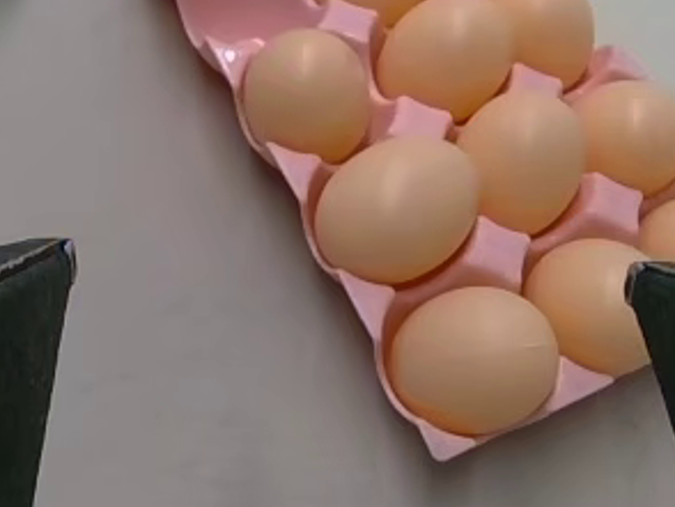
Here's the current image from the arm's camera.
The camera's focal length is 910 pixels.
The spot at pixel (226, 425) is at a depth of 10 inches.
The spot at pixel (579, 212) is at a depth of 11 inches.
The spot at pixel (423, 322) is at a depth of 9 inches.
